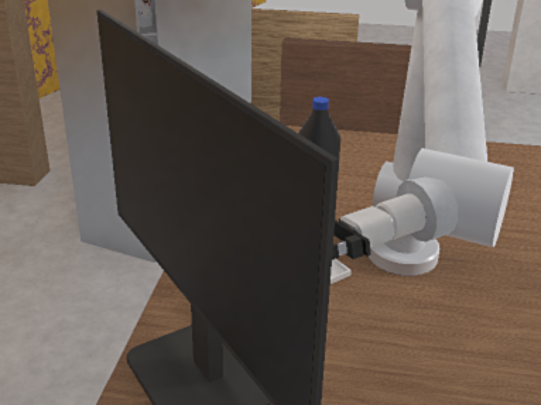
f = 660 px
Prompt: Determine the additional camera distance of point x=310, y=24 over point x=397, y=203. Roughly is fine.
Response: 197 centimeters

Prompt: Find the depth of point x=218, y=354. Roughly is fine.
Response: 103 centimeters

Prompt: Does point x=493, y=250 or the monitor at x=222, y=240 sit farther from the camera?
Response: Point x=493, y=250

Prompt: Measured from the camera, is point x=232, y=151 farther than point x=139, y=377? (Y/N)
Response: N

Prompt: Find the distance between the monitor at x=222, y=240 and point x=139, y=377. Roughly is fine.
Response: 35 centimeters

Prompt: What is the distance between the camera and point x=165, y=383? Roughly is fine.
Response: 104 centimeters

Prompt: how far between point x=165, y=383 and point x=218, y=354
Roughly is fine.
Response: 10 centimeters

